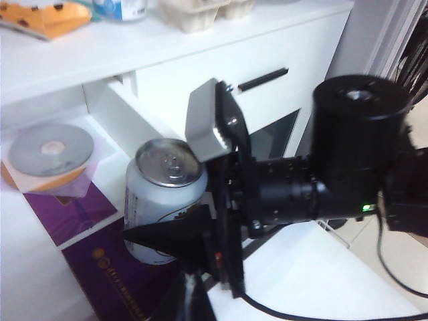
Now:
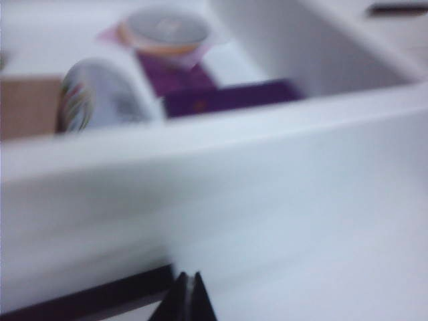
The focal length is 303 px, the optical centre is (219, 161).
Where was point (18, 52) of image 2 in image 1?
out of view
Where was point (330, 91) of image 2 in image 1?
hidden
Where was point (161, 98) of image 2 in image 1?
[63, 253]
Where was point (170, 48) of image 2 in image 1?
[59, 178]
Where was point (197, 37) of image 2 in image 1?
[83, 155]
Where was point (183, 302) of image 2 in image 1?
on the gripper
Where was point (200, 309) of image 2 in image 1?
on the gripper
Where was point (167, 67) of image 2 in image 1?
[61, 206]
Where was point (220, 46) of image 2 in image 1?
[108, 156]
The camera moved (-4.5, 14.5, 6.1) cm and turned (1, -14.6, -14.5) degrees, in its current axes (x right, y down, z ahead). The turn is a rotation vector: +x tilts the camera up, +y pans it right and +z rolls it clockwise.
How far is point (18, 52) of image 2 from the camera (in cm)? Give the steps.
In image 1: out of view, so can't triangulate
Estimated depth: about 37.4 cm
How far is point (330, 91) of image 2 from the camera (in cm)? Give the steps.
In image 1: hidden, so can't triangulate
Estimated depth: about 29.9 cm
